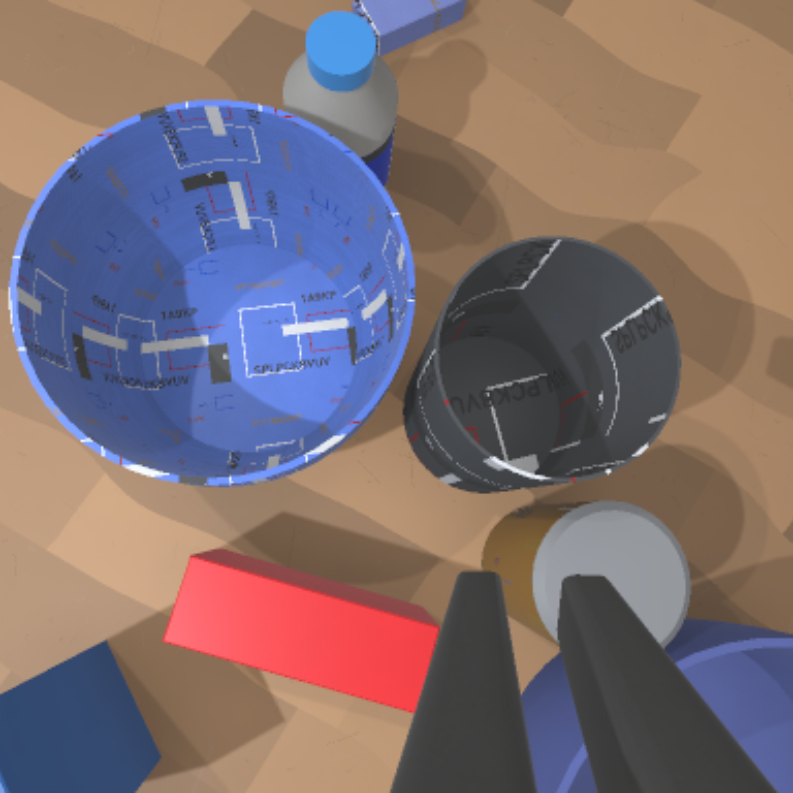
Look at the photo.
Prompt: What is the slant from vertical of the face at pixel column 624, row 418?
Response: 0 deg.

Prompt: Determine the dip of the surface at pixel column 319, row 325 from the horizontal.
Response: 0 deg.

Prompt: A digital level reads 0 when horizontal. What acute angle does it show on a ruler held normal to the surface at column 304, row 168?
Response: 4 deg.

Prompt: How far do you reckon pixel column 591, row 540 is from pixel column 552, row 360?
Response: 5.5 inches.

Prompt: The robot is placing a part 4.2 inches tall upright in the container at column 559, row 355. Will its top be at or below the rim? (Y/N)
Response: Y.

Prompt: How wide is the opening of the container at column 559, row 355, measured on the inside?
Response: 3.6 inches.

